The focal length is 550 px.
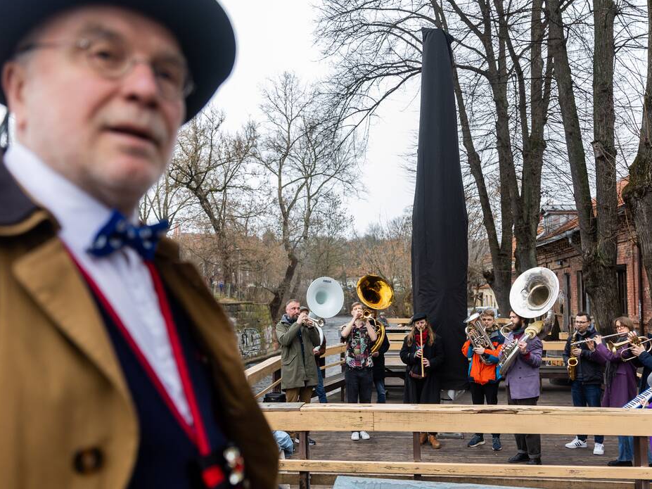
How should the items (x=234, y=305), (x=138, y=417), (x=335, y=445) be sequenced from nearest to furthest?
1. (x=138, y=417)
2. (x=335, y=445)
3. (x=234, y=305)

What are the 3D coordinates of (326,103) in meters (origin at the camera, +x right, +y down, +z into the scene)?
(0.00, -3.28, 12.83)

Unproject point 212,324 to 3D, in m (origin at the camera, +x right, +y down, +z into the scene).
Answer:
(-0.25, 0.18, 1.22)

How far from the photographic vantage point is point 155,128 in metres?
1.04

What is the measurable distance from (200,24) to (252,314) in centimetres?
2500

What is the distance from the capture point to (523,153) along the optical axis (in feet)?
44.9

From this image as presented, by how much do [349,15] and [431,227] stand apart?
7112mm

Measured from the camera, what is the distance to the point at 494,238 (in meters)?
15.2

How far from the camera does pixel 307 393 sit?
7.54 m

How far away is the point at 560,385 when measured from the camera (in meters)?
10.5

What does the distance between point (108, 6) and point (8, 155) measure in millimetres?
345

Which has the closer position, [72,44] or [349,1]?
[72,44]

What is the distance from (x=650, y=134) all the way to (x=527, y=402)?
11.9ft

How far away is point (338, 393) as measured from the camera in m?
10.4

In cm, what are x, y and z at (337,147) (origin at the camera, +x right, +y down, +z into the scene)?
(26, -226, 1282)

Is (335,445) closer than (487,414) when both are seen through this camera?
No

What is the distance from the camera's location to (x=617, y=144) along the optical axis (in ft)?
32.3

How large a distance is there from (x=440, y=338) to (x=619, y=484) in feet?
10.6

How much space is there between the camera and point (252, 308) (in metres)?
25.9

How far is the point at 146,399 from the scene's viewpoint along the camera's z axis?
959mm

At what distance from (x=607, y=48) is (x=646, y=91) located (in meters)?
2.88

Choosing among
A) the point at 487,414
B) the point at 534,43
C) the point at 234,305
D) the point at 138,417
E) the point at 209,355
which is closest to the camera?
the point at 138,417
